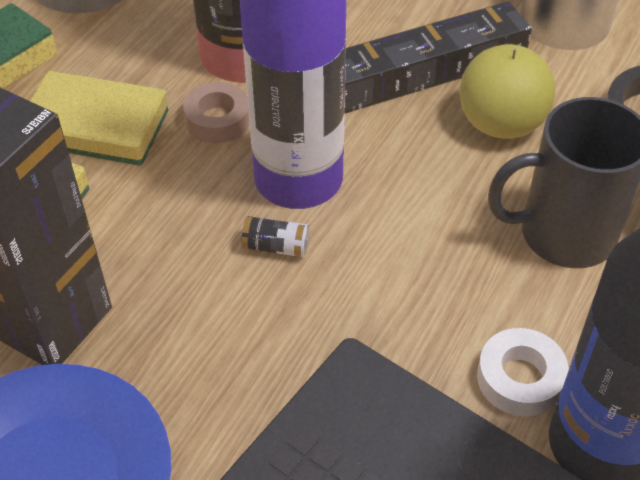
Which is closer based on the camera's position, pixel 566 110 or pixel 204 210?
pixel 566 110

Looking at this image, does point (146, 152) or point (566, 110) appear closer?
point (566, 110)

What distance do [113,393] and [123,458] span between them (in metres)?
0.049

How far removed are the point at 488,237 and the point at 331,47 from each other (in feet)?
0.691

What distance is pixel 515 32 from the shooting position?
92.7 centimetres

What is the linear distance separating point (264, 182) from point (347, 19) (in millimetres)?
245

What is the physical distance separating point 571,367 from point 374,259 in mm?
211

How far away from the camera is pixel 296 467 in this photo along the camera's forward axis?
0.685 m

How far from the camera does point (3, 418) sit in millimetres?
713

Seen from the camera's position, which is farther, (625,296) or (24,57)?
(24,57)

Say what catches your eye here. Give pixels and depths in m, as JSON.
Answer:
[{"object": "box", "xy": [427, 54], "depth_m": 0.907}, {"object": "battery", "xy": [275, 236], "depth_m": 0.796}]

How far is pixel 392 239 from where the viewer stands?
824 millimetres

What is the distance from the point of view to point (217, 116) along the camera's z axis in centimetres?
91.4

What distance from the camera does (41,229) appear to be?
657 mm

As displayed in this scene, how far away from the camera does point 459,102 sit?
36.37 inches

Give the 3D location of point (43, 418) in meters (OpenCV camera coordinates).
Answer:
(-0.195, 0.126, 0.718)

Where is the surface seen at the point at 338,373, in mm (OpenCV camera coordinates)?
(13, 96, 731)

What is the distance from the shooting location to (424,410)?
712 millimetres
